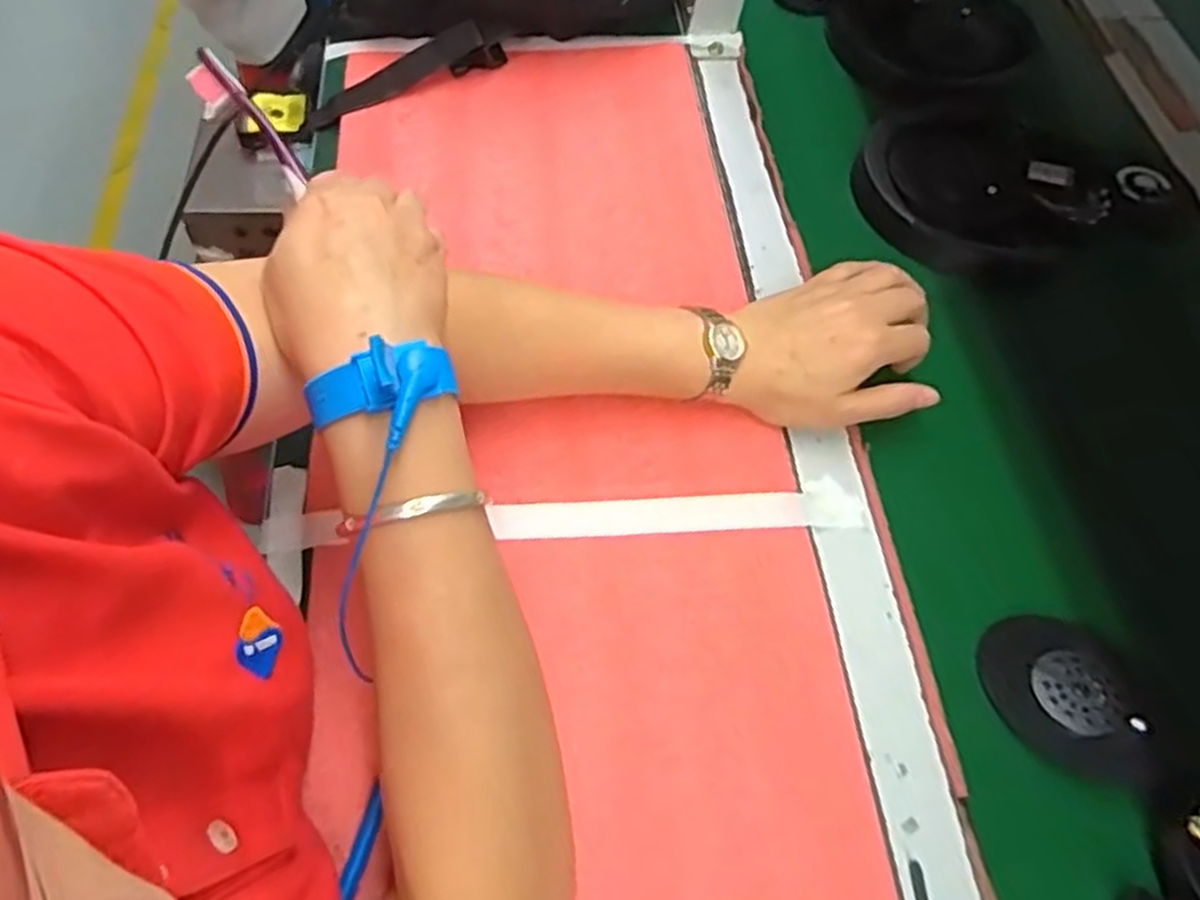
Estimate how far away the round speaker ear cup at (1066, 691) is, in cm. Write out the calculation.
Opposite edges: (990, 625), (1151, 785)
Real size ≈ 11.1 cm
Size in pixels = √((1151 − 990)² + (785 − 625)²) = 227 px
Focal length ≈ 820 px
Distance from the camera = focal length × real size ÷ size in pixels = 820 × 11.1 ÷ 227 = 40.1 cm
